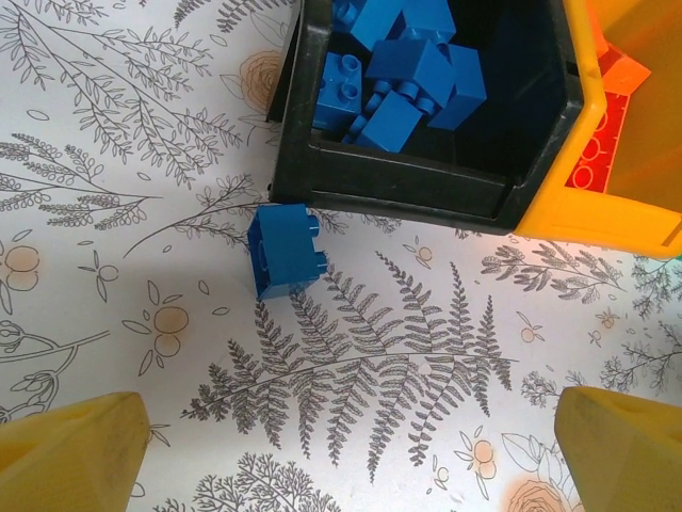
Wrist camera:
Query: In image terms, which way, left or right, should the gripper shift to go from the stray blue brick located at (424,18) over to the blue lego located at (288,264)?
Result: Left.
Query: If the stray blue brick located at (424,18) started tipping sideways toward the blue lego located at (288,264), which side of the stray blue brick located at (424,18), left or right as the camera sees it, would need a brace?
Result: Left.
